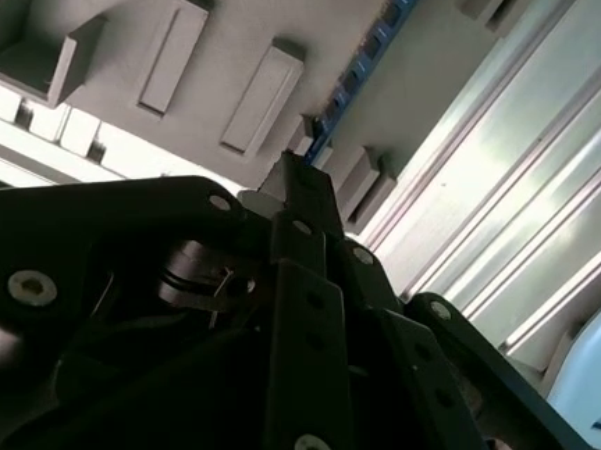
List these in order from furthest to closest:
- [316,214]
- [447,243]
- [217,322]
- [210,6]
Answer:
[447,243]
[210,6]
[316,214]
[217,322]

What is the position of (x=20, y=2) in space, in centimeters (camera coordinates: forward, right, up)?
(22.4, -11.9, 9.5)

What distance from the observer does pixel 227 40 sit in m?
0.248

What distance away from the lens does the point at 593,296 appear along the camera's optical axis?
33.7 cm

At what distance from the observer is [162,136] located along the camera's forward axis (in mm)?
272

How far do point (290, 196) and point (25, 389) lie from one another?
0.264ft

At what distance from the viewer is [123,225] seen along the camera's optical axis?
93 millimetres

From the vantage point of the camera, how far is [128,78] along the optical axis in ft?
0.838

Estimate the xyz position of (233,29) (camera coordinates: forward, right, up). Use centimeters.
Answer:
(24.6, -3.0, 8.8)

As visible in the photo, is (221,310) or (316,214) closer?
(221,310)

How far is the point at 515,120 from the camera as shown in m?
0.282

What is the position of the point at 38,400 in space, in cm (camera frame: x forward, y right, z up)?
(7.0, -3.5, -2.3)

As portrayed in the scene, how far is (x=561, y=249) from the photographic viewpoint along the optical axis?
0.321 meters

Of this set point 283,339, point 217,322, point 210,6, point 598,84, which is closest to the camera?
point 283,339

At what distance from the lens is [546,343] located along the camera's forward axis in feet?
1.176

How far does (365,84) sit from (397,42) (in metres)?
0.023

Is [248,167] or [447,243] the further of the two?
[447,243]

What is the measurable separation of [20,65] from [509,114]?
230 millimetres

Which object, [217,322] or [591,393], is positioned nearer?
[217,322]

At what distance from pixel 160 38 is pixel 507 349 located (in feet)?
0.928

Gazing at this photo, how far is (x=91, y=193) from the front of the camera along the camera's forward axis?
0.095m

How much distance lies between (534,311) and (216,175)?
21.1cm

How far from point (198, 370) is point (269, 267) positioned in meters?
0.031
